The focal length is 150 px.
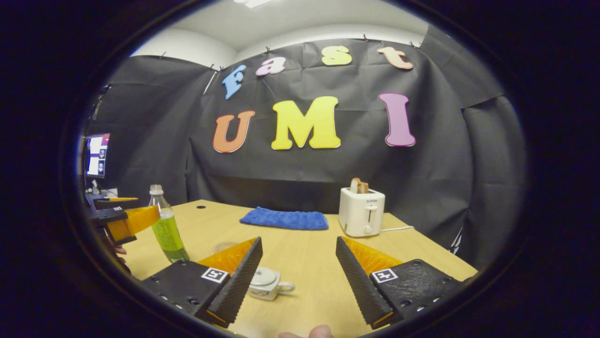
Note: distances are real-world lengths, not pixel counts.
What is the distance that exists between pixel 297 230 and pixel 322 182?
26.9cm

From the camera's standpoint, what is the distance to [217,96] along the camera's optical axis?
899 millimetres

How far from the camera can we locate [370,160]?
23.55 inches

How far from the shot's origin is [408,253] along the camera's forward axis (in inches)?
10.54

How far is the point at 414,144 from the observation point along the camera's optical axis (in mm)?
510

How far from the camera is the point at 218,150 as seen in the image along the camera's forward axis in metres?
0.822

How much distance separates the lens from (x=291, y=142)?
71.0cm

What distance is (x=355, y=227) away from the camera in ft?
1.394

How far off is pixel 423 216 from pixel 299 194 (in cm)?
63.0

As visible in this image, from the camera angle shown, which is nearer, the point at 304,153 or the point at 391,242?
the point at 391,242

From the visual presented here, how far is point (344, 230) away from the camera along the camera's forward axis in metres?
0.474

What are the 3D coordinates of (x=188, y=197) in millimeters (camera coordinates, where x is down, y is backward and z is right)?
(202, -836, -816)

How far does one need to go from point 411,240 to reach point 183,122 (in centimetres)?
149.7

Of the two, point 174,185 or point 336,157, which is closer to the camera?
point 336,157

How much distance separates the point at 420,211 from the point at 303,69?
1.099 meters

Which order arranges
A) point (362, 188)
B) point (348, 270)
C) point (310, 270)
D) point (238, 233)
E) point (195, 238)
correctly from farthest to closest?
point (362, 188) → point (238, 233) → point (195, 238) → point (310, 270) → point (348, 270)

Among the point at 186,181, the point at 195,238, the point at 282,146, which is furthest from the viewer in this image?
the point at 186,181

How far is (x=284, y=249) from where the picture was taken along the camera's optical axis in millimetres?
364

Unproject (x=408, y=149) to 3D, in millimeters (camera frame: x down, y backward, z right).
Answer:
(-115, -526, 469)

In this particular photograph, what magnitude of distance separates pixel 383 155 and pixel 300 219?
0.468 m

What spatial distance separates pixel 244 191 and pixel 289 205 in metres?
0.263

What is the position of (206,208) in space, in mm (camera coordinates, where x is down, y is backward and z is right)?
(213, -646, -495)

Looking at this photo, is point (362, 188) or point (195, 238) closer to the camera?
point (195, 238)
